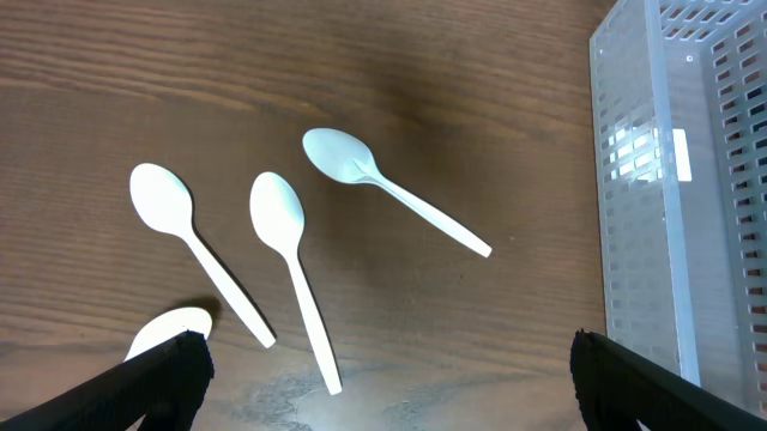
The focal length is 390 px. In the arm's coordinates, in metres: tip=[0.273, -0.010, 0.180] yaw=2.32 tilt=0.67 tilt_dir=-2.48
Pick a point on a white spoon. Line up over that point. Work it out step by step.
White spoon: at (276, 204)
Going straight down, the gripper lands at: (365, 318)
Offset right in the image: about -0.069 m
Offset up in the image: about 0.082 m
Image right, in the arm's axes = (cos(yaw), sin(yaw)) = (cos(2.32), sin(2.32)) = (-0.681, 0.732)
Image up, in the arm's axes = (-sin(yaw), cos(yaw)) = (-0.732, -0.681)
Move = offset right * image right + offset up * image up = -0.069 * (-0.681, 0.732) + 0.082 * (-0.732, -0.681) = (-0.013, -0.106) m
New position = tip + move = (0.273, -0.010) + (-0.013, -0.106) = (0.260, -0.116) m
Length of the move = sqrt((-0.013)^2 + (-0.106)^2) = 0.107 m
Lined up before the move (within 0.02 m)? 0.107 >= 0.02, so no
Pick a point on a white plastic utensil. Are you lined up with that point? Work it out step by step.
White plastic utensil: at (161, 196)
Going straight down, the gripper lands at: (365, 318)
Offset right in the image: about -0.155 m
Offset up in the image: about 0.086 m
Image right, in the arm's axes = (cos(yaw), sin(yaw)) = (cos(2.32), sin(2.32)) = (-0.681, 0.732)
Image up, in the arm's axes = (-sin(yaw), cos(yaw)) = (-0.732, -0.681)
Move = offset right * image right + offset up * image up = -0.155 * (-0.681, 0.732) + 0.086 * (-0.732, -0.681) = (0.043, -0.172) m
New position = tip + move = (0.273, -0.010) + (0.043, -0.172) = (0.316, -0.182) m
Length of the move = sqrt(0.043^2 + (-0.172)^2) = 0.177 m
Lined up (within 0.02 m)? 0.177 >= 0.02, so no
